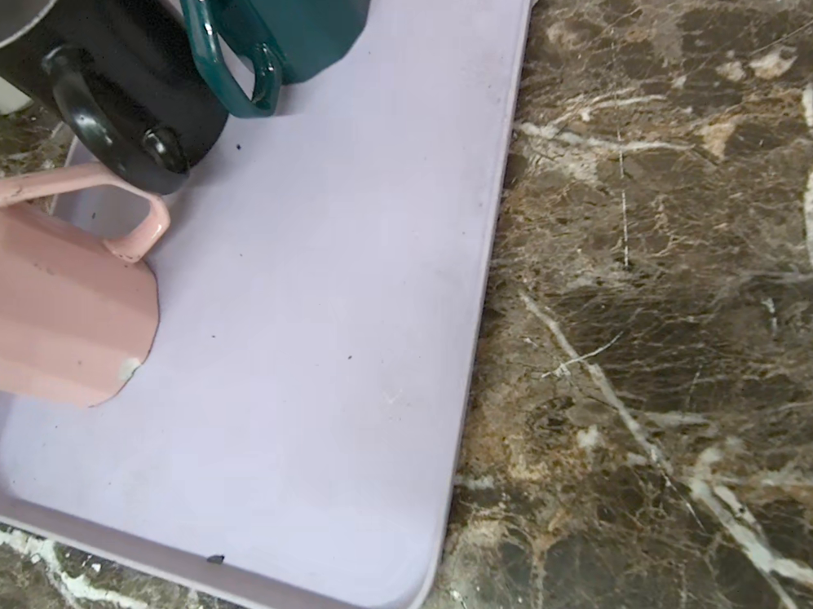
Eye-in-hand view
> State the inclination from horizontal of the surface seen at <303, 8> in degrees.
approx. 89°
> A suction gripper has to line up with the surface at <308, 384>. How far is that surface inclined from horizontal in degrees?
approx. 0°
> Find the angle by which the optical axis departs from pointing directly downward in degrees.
approx. 29°
